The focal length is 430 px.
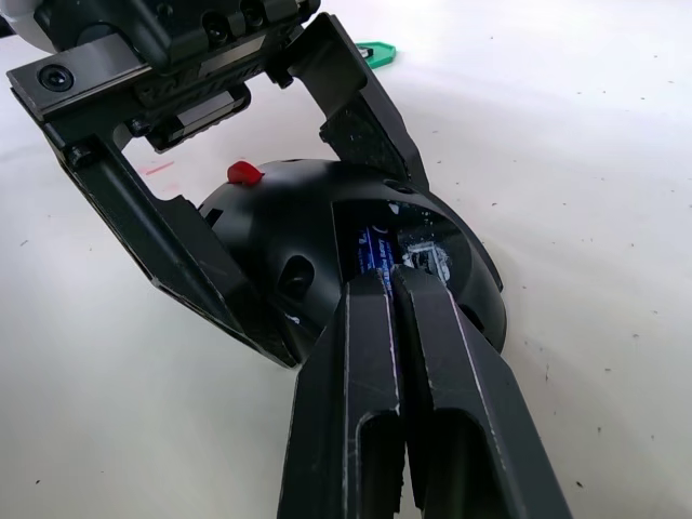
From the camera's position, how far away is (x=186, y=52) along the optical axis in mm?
97

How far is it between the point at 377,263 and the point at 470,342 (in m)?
0.05

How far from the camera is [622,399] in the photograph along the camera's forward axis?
4.11 inches

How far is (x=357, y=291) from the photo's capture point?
7.7 centimetres

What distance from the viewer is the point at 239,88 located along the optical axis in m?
0.14

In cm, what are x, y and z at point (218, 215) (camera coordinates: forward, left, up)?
(12.7, 3.8, 1.3)

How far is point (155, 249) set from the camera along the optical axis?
9.5cm

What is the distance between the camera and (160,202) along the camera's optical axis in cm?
9.8

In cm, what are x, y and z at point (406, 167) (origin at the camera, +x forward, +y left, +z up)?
(13.3, -2.0, 2.9)

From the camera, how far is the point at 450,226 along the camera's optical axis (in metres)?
0.12

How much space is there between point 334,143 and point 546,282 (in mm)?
85

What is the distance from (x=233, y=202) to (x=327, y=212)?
0.105 feet

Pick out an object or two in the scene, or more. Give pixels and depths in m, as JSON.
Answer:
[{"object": "green disc", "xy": [374, 51], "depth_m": 0.269}]

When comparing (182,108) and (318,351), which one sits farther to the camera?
(182,108)

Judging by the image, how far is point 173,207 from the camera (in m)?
0.10

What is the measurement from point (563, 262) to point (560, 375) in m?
0.04

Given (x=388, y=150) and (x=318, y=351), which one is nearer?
(x=318, y=351)

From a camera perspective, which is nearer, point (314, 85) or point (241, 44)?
point (241, 44)
